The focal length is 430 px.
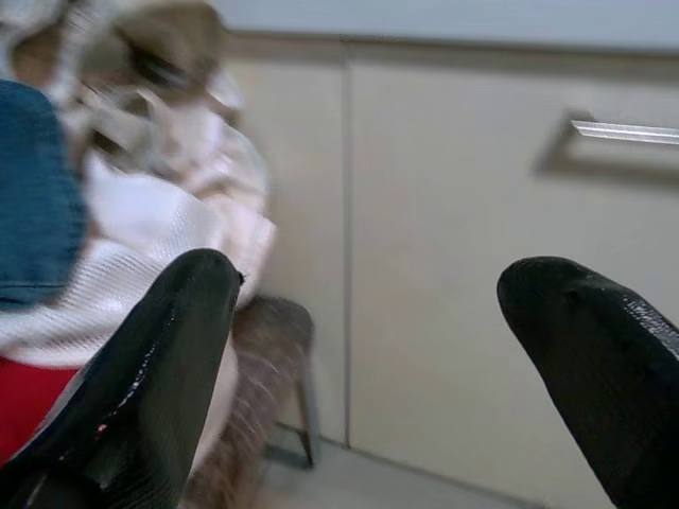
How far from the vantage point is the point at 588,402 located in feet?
0.246

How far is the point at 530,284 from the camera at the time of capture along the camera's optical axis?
9.1cm

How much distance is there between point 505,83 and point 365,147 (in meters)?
0.127

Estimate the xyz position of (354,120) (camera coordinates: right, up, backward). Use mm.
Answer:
(13, 115, -381)

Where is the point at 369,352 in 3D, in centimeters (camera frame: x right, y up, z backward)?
(3.8, -13.0, -54.2)

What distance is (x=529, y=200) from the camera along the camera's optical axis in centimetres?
37.0

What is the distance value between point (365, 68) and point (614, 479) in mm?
340

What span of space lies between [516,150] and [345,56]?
0.524 feet

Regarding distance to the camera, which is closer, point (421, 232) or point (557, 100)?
point (557, 100)

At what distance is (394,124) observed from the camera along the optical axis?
37.3 centimetres

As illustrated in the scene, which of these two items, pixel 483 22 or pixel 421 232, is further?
pixel 421 232

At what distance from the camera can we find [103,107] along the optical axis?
0.240 metres

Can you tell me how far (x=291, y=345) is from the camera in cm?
43.9

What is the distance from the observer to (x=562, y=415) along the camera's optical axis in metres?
0.084

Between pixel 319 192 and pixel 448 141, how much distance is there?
135 millimetres

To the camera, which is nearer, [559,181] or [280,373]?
[559,181]

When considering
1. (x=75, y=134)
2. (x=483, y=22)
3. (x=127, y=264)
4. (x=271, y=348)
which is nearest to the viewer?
(x=127, y=264)

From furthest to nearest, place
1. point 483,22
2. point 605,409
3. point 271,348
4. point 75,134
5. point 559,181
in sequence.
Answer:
point 271,348 → point 559,181 → point 483,22 → point 75,134 → point 605,409

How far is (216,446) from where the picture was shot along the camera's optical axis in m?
0.347

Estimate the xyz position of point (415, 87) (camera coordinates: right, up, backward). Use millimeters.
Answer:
(62, 132, -350)

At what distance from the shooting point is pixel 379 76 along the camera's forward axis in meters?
0.354

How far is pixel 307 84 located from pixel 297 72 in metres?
0.013

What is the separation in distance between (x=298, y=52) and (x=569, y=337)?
34.7cm
